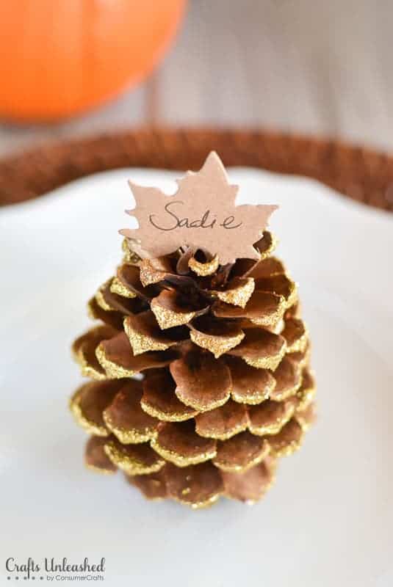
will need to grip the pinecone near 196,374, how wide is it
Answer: Close to 6.5 cm.
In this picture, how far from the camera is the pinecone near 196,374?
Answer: Maybe 29.0 cm.
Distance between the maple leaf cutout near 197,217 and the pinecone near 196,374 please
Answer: The distance is about 4.2 cm.
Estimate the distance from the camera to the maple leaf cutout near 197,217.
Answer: Maybe 27.8 cm.
